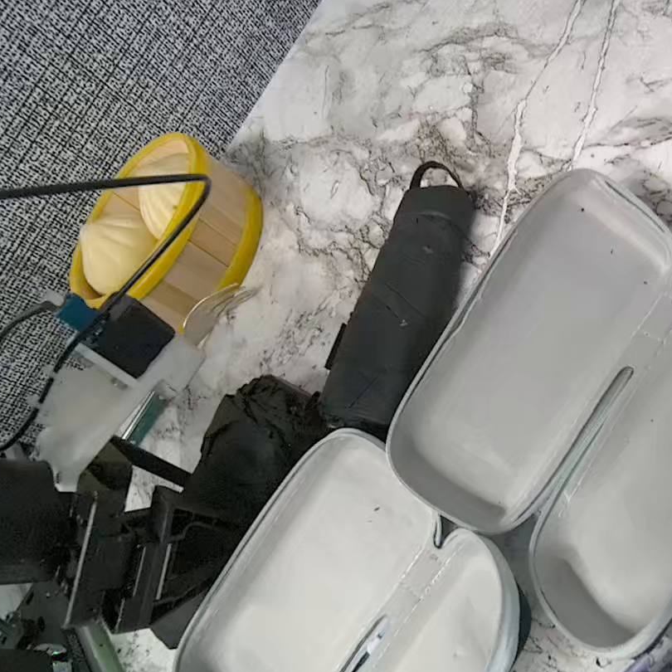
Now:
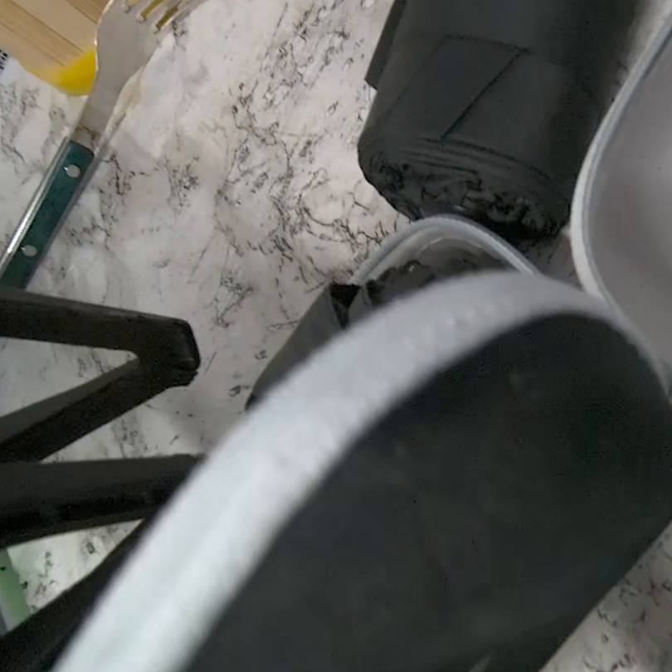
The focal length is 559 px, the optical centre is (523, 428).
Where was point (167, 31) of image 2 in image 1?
[223, 316]
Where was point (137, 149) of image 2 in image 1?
[202, 383]
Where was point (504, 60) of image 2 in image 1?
[378, 373]
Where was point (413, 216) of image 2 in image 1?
[339, 427]
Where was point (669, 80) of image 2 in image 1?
[417, 402]
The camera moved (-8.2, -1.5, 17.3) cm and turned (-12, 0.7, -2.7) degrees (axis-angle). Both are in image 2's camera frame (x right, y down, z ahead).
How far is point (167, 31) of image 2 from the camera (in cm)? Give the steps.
Same point in image 1: (223, 316)
Lens distortion: small, but non-square pixels can throw off triangulation
Depth ≈ 28.7 cm
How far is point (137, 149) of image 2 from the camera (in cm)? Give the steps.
Same point in image 1: (202, 383)
Lens distortion: small, but non-square pixels can throw off triangulation
Depth ≈ 28.1 cm
